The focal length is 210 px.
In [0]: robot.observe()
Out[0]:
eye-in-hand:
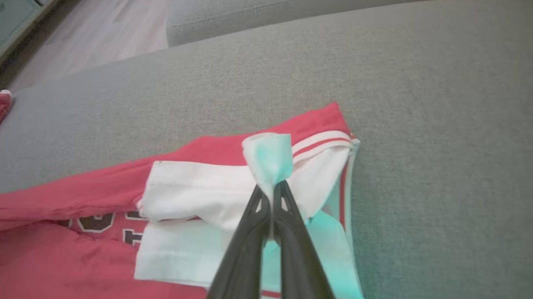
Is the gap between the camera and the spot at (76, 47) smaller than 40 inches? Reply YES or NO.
NO

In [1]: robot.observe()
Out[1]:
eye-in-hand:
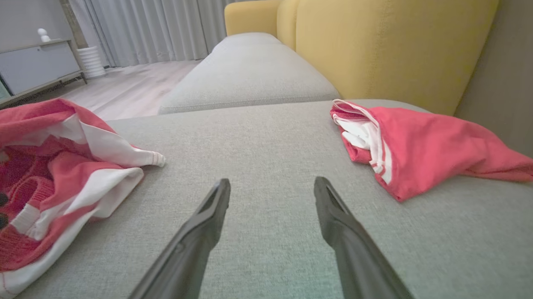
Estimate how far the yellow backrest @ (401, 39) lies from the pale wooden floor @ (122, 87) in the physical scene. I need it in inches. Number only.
102.0

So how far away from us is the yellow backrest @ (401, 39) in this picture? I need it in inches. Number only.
19.9

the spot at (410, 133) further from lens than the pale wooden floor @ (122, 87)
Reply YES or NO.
NO

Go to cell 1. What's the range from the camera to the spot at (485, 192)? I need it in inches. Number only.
8.1

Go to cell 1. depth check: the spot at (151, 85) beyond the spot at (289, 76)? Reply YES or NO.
YES

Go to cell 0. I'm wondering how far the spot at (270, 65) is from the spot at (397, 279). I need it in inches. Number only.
9.2

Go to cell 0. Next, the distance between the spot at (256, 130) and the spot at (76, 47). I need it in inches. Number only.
78.8

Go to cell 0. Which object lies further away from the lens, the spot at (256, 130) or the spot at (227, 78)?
spot at (227, 78)

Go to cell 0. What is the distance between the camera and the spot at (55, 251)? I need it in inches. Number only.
6.9

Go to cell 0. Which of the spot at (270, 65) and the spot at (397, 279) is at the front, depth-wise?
spot at (397, 279)

